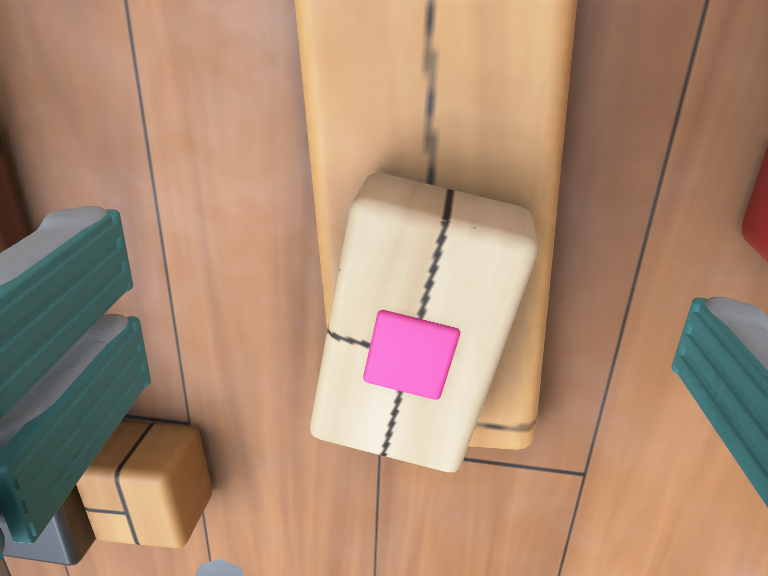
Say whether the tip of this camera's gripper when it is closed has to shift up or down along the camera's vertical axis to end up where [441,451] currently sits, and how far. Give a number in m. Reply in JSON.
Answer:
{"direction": "down", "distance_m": 0.054}

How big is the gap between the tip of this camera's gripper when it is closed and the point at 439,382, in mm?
76

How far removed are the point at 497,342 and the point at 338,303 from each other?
0.054 m

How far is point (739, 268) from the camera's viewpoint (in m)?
0.230

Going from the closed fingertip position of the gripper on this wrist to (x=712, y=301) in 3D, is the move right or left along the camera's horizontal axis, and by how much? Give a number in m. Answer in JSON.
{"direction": "right", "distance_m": 0.063}

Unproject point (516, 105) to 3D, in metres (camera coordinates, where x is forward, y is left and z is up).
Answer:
(0.193, -0.043, 0.059)

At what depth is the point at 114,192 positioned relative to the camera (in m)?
0.254

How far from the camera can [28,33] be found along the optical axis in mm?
228

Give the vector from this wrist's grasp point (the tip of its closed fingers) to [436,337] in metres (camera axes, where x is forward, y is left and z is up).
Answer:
(0.062, -0.013, -0.010)

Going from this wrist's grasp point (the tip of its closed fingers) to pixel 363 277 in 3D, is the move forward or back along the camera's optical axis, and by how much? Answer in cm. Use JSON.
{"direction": "forward", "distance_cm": 5.8}

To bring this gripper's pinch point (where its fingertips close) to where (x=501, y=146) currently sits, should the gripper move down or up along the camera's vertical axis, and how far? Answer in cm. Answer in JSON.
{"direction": "up", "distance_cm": 5.4}

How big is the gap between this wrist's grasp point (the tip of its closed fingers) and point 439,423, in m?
0.092

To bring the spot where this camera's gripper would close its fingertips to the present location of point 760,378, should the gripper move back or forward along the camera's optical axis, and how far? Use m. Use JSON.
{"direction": "back", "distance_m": 0.031}

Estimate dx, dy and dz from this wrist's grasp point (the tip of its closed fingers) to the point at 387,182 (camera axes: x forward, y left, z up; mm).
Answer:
(65, 3, 41)

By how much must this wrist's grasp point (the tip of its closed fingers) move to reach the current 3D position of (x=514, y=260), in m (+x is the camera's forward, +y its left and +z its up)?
(0.048, -0.035, 0.015)

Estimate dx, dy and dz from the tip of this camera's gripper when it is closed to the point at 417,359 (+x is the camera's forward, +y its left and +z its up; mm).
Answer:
(67, -7, -18)

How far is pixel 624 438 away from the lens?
274mm

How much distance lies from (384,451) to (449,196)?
97 mm

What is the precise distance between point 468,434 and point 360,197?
3.72 inches

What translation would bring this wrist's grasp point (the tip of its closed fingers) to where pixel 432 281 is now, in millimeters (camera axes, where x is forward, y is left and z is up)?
(55, -11, 8)
